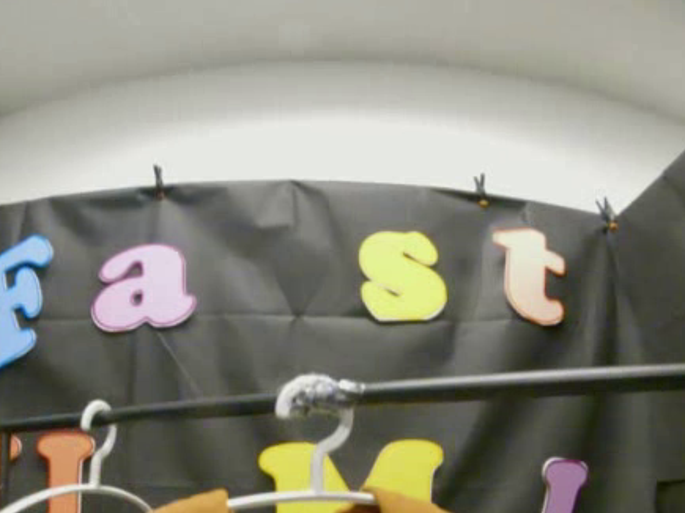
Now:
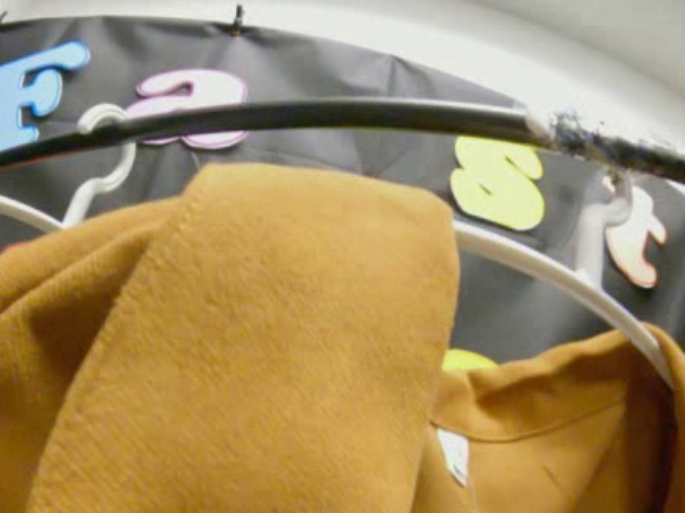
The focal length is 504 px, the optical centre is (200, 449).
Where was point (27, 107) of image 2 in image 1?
[18, 310]
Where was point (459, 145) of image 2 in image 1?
[362, 254]
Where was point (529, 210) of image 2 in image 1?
[433, 296]
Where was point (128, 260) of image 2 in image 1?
out of view
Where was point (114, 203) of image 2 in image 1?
[112, 385]
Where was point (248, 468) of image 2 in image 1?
out of view
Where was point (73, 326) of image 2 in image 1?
out of view
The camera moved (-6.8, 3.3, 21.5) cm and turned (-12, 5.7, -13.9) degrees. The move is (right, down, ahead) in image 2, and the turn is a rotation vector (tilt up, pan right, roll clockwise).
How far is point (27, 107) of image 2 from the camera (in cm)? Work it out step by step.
Same point in image 1: (18, 310)
Lens distortion: too large to triangulate
Estimated depth: about 63.7 cm
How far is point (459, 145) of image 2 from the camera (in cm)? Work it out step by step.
Same point in image 1: (362, 254)
Lens distortion: too large to triangulate
Estimated depth: about 56.3 cm
